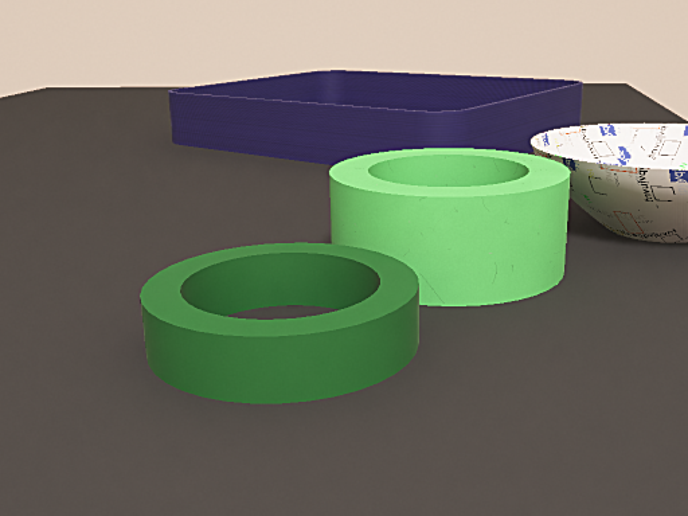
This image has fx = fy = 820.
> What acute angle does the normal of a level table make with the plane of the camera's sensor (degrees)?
18
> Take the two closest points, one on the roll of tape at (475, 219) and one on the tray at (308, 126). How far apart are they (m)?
0.148
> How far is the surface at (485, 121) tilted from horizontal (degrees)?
90
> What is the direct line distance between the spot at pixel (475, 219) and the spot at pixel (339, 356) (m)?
0.101
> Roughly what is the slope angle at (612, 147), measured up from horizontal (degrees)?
54
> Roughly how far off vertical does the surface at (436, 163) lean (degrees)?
0
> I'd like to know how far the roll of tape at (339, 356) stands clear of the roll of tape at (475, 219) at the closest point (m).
0.007
